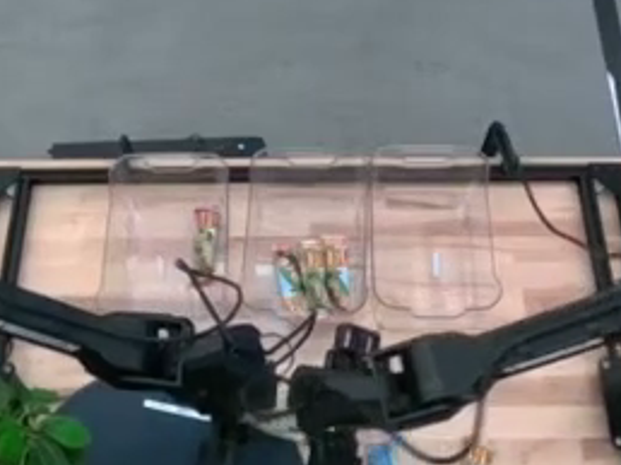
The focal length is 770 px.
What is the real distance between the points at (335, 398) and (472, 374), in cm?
12.8
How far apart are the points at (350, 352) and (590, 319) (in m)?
0.291
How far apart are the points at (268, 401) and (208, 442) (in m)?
0.097
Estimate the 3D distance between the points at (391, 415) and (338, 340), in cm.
16.5
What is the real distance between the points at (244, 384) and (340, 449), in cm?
13.3
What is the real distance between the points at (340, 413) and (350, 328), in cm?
16.9
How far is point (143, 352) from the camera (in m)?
0.799
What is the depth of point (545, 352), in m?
0.678
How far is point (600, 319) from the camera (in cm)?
66.3
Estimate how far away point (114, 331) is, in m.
0.785
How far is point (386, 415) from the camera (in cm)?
73.5
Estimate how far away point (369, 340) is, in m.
0.894
